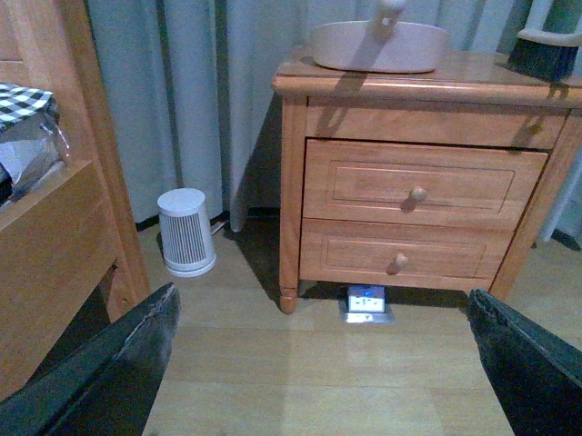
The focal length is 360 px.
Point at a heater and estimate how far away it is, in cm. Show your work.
Location: (186, 232)
Endpoints: (177, 189), (193, 276)
Span in pixels = sqrt((193 - 177)^2 + (276 - 189)^2) = 88 px
Actual span: about 21.9 cm
Depth = focal length * actual span / span in pixels = 360 * 21.9 / 88 = 89.6 cm
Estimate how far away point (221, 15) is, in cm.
79.3
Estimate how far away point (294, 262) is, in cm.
74.1
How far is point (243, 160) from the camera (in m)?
0.925
